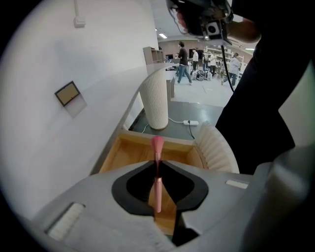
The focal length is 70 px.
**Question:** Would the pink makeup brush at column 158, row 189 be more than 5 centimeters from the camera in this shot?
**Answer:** Yes.

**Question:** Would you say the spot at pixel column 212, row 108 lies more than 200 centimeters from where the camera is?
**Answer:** No.

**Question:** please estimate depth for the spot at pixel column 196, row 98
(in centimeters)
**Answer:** 192.9 centimeters.

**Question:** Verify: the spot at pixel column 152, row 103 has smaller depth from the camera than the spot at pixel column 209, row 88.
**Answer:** Yes.

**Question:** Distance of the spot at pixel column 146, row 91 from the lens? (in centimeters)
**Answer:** 61.6 centimeters.

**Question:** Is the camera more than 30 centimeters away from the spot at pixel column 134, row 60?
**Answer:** Yes.

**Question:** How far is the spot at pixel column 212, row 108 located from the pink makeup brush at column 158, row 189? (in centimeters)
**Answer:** 145.8 centimeters.

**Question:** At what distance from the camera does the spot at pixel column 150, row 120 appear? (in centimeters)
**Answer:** 87.3 centimeters.

